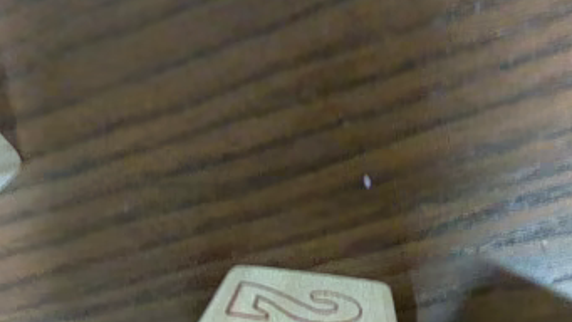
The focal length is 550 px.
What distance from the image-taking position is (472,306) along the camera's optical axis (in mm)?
95

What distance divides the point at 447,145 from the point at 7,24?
7.9 cm

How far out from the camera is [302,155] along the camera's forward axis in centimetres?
9.4

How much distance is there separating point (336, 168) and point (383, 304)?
2.4 cm

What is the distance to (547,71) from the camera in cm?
8.7

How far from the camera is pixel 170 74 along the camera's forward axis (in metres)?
0.094

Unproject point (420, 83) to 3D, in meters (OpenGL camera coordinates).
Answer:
(0.022, 0.013, -0.090)

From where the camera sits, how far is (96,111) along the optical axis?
0.317ft

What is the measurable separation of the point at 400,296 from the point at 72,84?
6.9cm

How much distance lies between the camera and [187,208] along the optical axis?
98 mm

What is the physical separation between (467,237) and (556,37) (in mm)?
35

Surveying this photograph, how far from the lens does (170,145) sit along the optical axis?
96mm

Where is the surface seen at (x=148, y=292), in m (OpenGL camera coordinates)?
(-0.026, -0.025, -0.101)

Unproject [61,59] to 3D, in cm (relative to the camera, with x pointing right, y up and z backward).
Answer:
(-3.9, 1.8, -9.6)

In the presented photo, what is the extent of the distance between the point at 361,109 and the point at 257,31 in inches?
0.85

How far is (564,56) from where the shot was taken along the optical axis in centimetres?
8.6

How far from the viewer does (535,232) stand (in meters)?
0.091

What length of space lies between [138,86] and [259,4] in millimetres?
25
